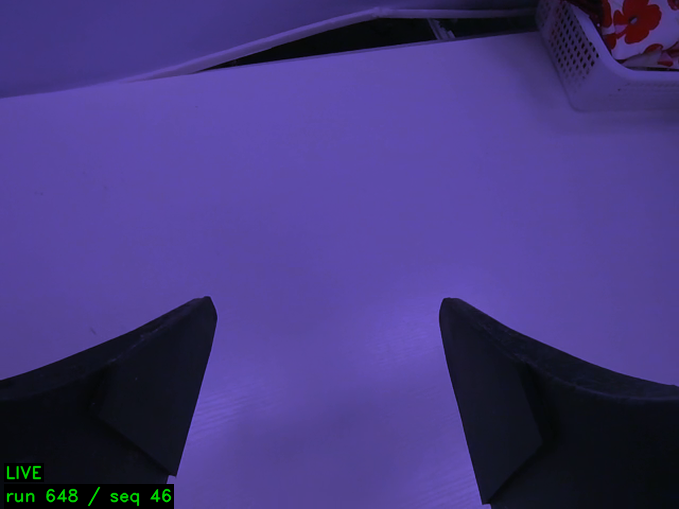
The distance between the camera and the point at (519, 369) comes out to 86 mm.
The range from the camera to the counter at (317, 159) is 502 mm.
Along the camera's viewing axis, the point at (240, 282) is 434 mm out.
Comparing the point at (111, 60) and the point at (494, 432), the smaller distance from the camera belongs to the point at (494, 432).
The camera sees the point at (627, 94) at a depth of 561 mm.
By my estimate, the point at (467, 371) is 121 mm from the camera.
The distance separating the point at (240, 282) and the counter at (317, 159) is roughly 178 mm.
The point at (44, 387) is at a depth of 72 mm.
